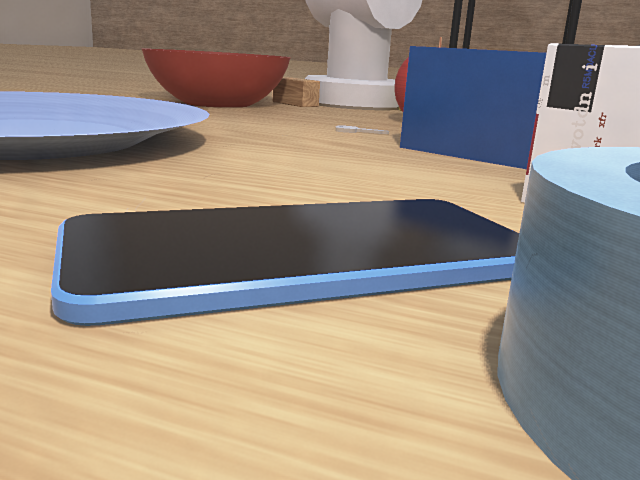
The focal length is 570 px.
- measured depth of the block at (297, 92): 28.0 in
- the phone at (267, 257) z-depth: 6.8 in
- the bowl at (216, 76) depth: 23.7 in
